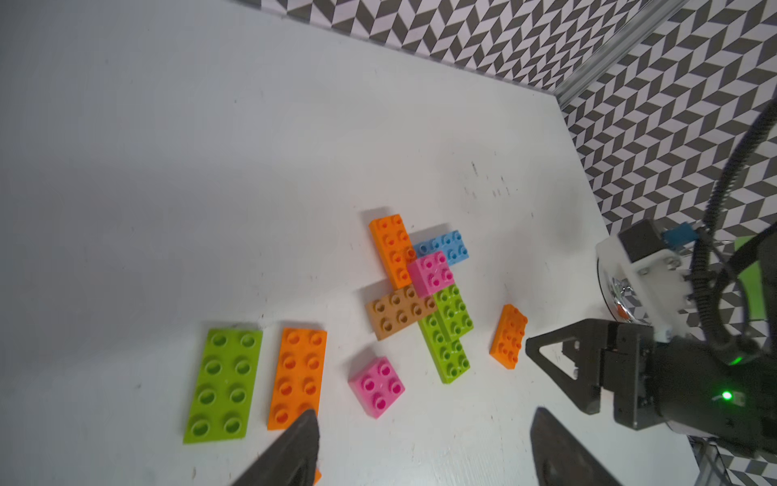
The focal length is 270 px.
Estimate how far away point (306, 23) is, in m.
0.309
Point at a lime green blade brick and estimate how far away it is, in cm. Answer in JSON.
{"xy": [219, 410], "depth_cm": 17.1}
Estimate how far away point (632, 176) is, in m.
0.550
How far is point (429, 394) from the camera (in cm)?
25.4
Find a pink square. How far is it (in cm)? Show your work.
Pixel: (376, 385)
Edge pixels: (363, 369), (392, 404)
Size in pixels = sqrt((392 - 363)^2 + (404 - 369)^2) = 45 px
Actual size ≈ 3.4 cm
Distance = focal length * actual size / size in pixels = 270 * 3.4 / 45 = 20.4 cm
